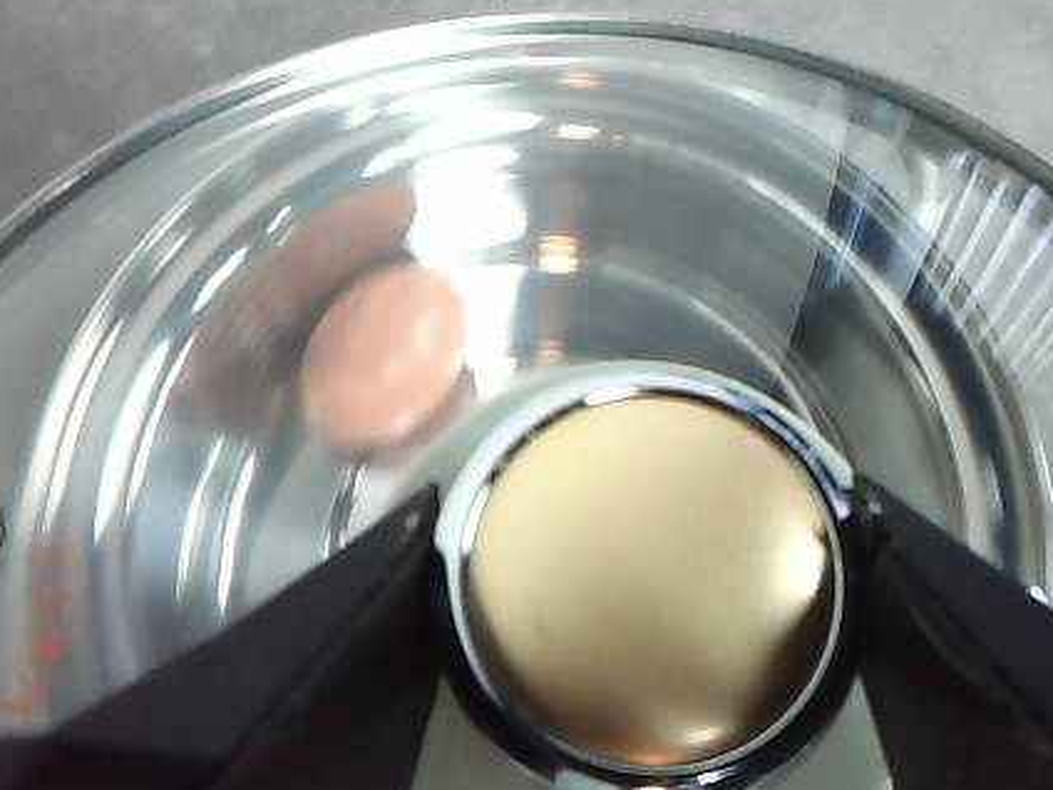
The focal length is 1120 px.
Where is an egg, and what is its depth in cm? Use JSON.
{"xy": [383, 361], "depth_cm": 25.0}
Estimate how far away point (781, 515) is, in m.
0.11
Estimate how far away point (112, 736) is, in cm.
7.8
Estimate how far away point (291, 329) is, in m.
0.24
